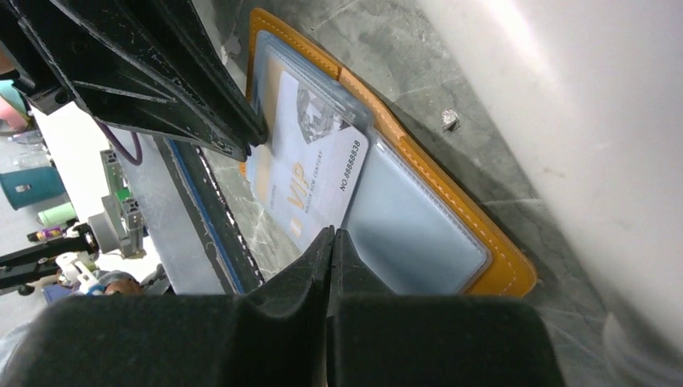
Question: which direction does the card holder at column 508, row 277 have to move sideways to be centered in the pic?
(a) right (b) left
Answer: (b)

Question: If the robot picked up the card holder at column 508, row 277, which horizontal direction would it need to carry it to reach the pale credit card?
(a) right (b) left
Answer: (b)

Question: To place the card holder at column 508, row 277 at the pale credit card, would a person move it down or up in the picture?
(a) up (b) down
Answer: (a)

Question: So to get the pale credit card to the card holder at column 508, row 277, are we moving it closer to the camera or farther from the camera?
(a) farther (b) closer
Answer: (b)

